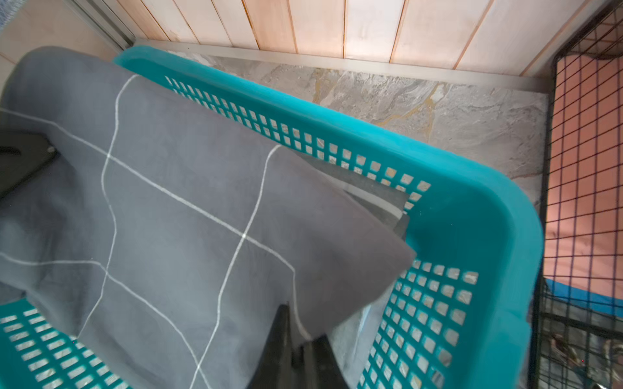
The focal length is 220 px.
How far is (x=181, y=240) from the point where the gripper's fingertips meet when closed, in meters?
0.075

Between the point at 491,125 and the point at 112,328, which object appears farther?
the point at 491,125

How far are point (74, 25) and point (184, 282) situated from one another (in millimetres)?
468

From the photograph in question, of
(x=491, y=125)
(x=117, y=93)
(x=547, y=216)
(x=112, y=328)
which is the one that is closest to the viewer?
(x=117, y=93)

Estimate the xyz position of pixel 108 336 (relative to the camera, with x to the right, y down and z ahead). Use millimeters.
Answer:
(-131, 90, 146)

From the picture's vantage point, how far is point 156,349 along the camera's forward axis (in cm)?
13.9

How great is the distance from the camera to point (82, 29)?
1.151 ft

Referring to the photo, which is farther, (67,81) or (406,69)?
(406,69)

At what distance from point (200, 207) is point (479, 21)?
1.002 ft

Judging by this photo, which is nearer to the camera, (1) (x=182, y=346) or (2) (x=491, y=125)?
(1) (x=182, y=346)

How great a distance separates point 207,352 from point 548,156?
0.312 m

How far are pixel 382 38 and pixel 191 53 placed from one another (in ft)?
0.984

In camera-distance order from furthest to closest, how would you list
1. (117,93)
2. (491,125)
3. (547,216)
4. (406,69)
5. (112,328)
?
(406,69) > (491,125) > (547,216) > (112,328) > (117,93)

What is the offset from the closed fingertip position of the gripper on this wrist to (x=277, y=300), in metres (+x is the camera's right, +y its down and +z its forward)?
(-0.014, 0.000, 0.014)

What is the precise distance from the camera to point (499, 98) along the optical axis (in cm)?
23.1

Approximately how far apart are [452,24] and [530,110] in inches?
4.49

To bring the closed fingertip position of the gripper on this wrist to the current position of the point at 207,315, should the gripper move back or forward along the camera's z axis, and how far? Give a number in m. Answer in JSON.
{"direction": "forward", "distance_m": 0.029}

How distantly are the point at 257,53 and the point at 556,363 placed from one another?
1.437 ft

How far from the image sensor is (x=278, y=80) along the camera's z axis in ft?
0.987

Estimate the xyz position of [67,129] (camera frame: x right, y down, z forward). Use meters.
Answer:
(-0.131, -0.033, 0.121)

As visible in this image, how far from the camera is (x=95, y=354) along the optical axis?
0.150 m

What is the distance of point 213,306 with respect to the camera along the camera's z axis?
0.399ft

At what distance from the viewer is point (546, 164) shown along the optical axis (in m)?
0.198

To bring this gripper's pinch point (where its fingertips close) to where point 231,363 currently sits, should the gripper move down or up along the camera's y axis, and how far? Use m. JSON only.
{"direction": "down", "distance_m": 0.039}

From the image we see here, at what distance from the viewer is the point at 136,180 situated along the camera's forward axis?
0.120 metres

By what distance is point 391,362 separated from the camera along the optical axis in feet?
0.473

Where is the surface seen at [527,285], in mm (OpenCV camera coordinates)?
(97, 37, 94)
